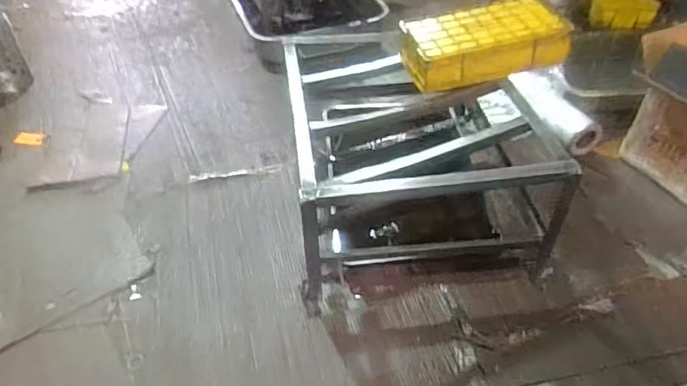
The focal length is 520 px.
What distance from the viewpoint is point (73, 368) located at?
99.0 centimetres

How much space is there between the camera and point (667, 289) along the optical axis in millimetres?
1098

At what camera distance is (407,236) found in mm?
1515

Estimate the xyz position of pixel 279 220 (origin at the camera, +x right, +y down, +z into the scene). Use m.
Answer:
(-0.159, 0.067, 1.270)

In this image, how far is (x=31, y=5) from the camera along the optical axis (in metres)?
2.208

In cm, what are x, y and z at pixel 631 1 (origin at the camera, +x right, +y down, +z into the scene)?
(98.4, -66.2, 185.1)

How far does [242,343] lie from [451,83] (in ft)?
2.344

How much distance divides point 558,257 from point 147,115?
1228 mm

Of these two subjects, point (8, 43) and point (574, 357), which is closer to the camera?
point (574, 357)

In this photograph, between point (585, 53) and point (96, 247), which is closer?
point (96, 247)

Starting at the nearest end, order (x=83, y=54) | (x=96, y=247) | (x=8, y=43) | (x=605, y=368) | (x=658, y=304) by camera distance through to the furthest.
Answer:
(x=605, y=368), (x=658, y=304), (x=96, y=247), (x=8, y=43), (x=83, y=54)

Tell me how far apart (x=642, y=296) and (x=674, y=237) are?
0.744ft

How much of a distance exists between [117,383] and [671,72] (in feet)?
4.520

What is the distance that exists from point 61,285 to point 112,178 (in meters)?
0.366

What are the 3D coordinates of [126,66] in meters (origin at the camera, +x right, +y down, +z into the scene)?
(-0.783, -0.453, 1.815)

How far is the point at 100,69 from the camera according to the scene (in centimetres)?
181.0

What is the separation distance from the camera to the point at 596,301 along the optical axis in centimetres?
106.9

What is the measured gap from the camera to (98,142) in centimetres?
152.3

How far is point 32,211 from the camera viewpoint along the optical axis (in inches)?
51.04

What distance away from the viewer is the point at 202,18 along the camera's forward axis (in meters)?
2.089

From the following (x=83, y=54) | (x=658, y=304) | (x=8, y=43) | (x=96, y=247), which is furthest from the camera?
(x=83, y=54)

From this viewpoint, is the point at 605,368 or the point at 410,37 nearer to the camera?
the point at 605,368

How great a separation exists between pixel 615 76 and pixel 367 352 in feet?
4.217
